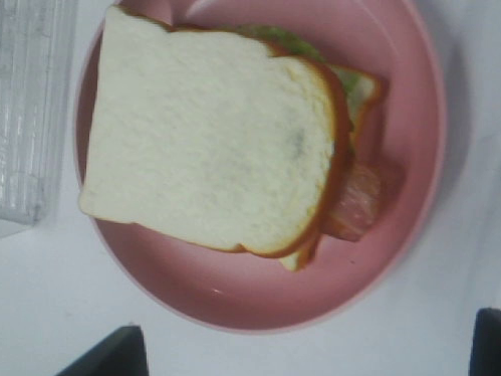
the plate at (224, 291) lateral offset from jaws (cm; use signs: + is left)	4
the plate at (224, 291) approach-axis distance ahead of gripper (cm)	16
